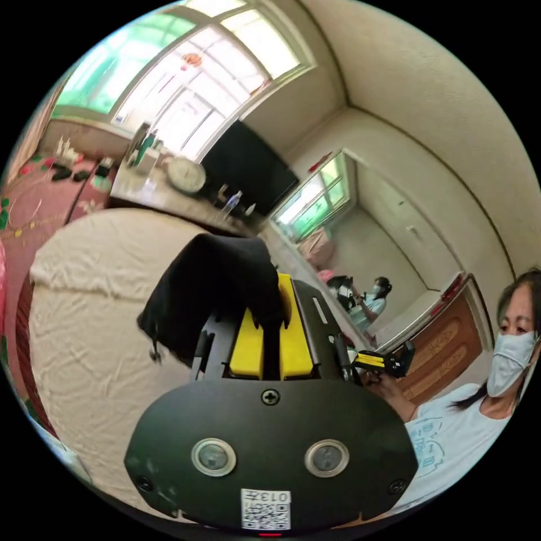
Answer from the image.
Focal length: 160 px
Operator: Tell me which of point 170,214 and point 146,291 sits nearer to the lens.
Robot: Point 146,291
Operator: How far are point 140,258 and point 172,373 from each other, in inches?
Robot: 16 in
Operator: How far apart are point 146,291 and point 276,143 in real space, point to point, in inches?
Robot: 64 in
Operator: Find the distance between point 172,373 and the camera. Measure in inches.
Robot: 12 in
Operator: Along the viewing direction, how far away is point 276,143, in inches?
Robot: 49 in
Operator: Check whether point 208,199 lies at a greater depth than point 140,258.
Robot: Yep
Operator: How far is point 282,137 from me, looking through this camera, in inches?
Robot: 47 in
